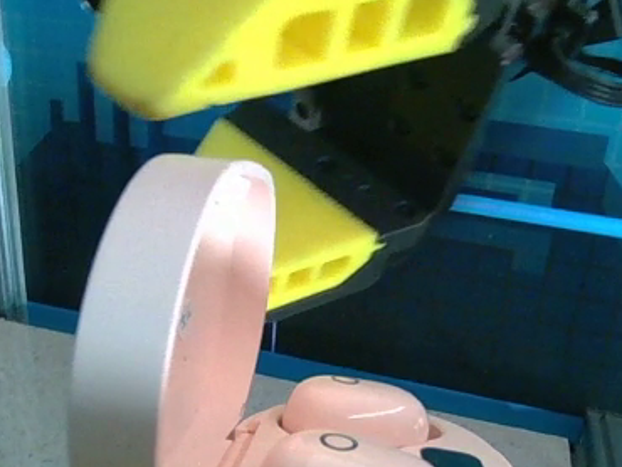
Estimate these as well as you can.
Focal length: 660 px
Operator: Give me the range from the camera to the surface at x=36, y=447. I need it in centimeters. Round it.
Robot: The camera is 57cm from the surface at x=36, y=447.
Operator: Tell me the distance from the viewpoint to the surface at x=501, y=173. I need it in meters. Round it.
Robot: I'd say 0.65m.
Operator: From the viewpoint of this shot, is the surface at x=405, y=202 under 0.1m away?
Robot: No.
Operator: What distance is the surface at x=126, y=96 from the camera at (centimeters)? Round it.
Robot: Depth: 11cm.
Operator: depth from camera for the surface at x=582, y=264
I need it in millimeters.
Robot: Somewhere near 646mm.
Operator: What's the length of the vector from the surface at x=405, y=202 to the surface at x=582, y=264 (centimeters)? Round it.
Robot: Approximately 53cm.
